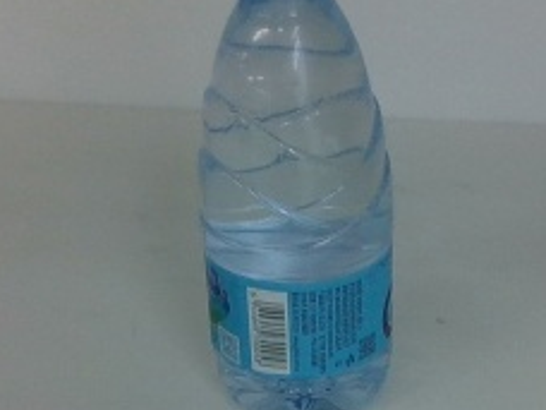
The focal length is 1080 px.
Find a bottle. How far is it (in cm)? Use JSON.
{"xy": [290, 157], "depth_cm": 33.3}
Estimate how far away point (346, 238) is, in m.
0.350
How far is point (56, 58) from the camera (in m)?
0.652
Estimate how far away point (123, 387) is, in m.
0.422
